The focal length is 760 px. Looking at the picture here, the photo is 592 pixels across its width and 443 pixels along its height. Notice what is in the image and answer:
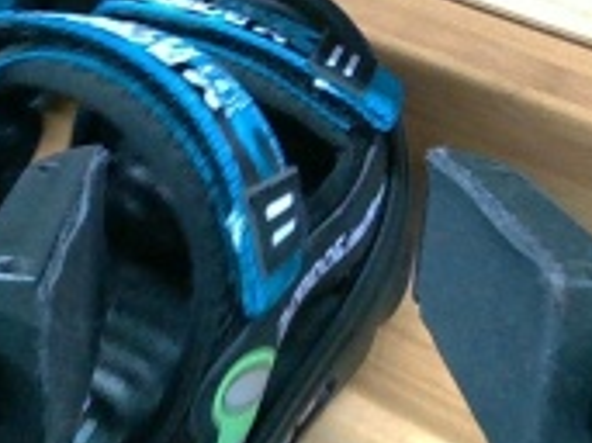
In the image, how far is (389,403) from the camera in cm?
18.2

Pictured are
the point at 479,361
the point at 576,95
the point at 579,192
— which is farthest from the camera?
the point at 576,95

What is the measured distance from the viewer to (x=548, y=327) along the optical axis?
76 mm

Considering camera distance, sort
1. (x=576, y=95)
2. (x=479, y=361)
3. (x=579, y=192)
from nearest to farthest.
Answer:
(x=479, y=361)
(x=579, y=192)
(x=576, y=95)

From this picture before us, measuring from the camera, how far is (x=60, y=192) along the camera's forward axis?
0.084 metres

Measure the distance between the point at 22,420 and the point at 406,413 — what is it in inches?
4.90

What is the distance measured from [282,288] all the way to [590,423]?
0.153 feet

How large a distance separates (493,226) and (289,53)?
84 millimetres

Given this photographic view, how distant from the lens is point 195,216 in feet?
0.344

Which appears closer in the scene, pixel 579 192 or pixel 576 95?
pixel 579 192

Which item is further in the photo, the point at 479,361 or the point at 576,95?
the point at 576,95

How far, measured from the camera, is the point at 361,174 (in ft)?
0.510

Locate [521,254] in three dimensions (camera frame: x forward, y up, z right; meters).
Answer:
(0.080, -0.003, 0.022)

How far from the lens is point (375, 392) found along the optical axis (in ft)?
0.604

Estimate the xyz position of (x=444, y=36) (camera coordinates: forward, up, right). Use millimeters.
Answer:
(293, 71, 56)

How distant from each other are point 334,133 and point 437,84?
0.412ft

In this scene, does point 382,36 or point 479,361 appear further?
point 382,36

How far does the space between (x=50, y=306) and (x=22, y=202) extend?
0.017 m

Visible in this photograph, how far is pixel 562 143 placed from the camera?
25.9 centimetres

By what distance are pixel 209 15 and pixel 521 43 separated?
0.577 ft

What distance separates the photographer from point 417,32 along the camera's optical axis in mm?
291

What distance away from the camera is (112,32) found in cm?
11.9

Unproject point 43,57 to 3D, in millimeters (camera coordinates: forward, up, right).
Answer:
(122, 28, -43)
